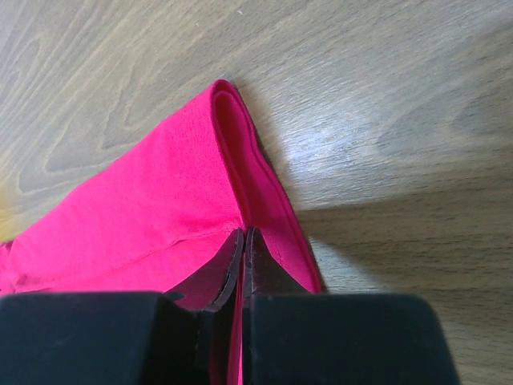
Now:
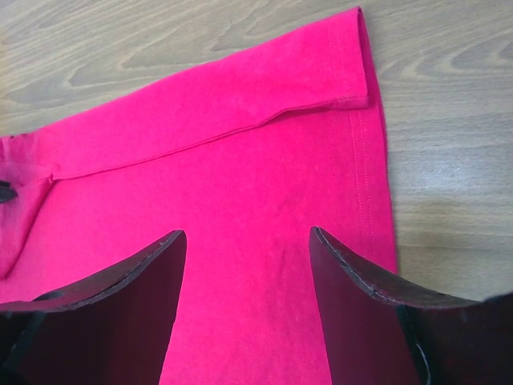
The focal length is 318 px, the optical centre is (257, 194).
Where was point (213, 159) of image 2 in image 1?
[147, 279]
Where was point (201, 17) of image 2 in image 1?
[81, 107]
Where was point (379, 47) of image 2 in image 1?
[268, 129]
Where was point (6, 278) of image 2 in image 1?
hidden
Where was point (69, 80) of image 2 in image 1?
[19, 186]
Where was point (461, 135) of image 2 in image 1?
[420, 269]
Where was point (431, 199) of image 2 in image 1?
hidden
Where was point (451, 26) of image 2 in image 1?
[359, 83]
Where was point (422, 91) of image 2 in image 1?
[343, 195]
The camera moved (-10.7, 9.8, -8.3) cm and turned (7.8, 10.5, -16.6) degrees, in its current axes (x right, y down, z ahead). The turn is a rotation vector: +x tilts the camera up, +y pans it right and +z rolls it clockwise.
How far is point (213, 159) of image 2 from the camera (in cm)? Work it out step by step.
Match in image 1: (147, 279)
Lens distortion: small
Corrected for the turn = (147, 279) rotated by (-7.8, -10.5, 16.6) degrees = (40, 288)
Parallax in x = 40 - 213 = -173 px
Pixels from centre = 40 - 257 = -217 px
Depth = (focal length · move right - pixels from centre · move ahead) / parallax = (318 · (-10.7) - (-217) · (-8.3)) / (-173) = (-3402.6 - 1801.1) / (-173) = -5203.7 / (-173) = 30.1 cm
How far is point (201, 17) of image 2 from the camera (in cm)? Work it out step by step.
Match in image 1: (81, 107)
Lens distortion: small
Corrected for the turn = (81, 107) rotated by (-7.8, -10.5, 16.6) degrees = (36, 86)
Parallax in x = 36 - 201 = -165 px
Pixels from centre = 36 - 257 = -221 px
Depth = (focal length · move right - pixels from centre · move ahead) / parallax = (318 · (-10.7) - (-221) · (-8.3)) / (-165) = (-3402.6 - 1834.3) / (-165) = -5236.9 / (-165) = 31.7 cm
